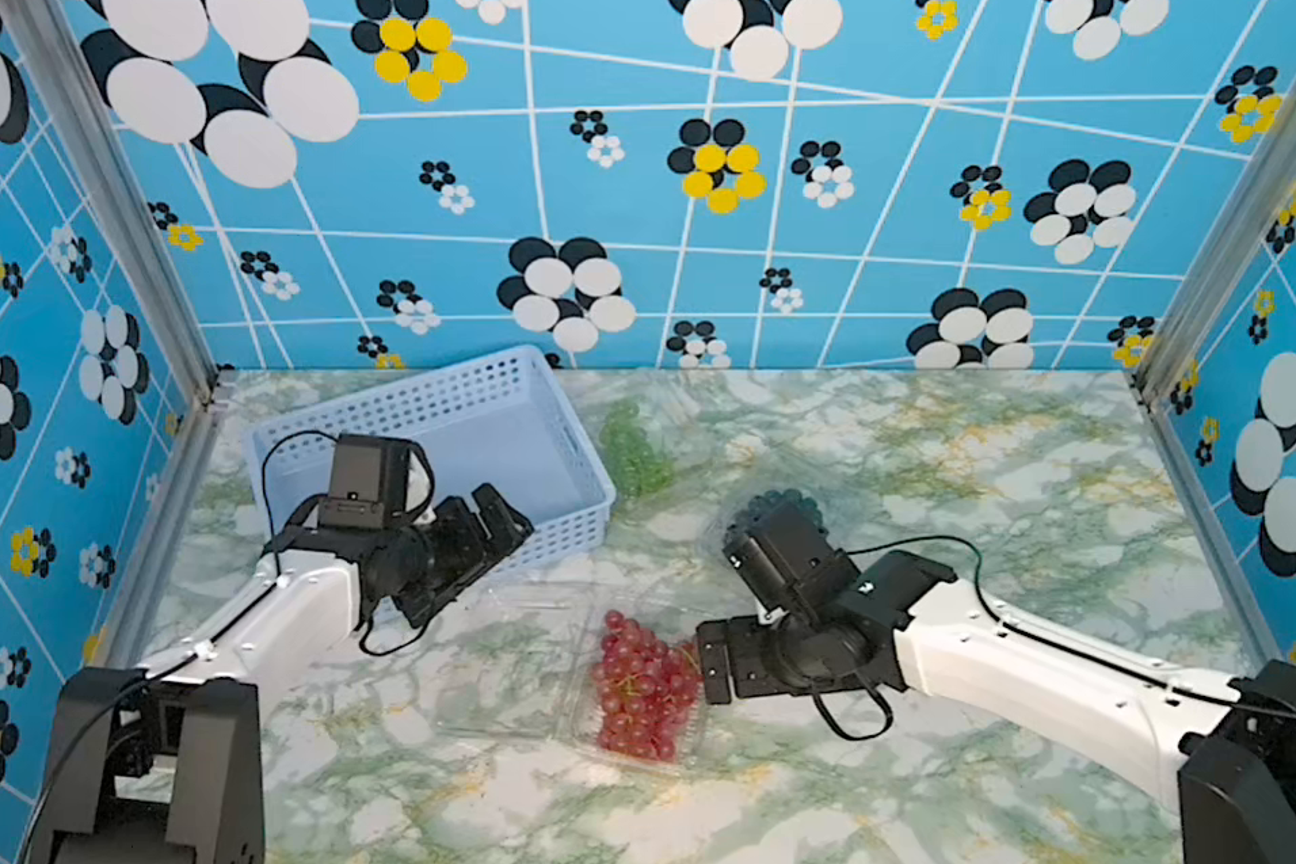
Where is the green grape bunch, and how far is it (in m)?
(632, 457), 1.126 m
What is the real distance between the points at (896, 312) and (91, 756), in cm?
99.0
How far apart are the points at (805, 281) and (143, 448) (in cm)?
79.7
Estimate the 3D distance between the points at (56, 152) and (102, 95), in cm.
7.2
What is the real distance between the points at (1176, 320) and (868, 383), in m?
0.359
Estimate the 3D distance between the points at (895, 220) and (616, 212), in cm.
30.8
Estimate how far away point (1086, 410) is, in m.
1.198
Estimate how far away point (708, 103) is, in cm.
100.0
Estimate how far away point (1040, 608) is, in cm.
102.3
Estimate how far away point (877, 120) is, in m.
1.007
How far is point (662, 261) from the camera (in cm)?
115.6
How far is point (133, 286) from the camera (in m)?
1.117
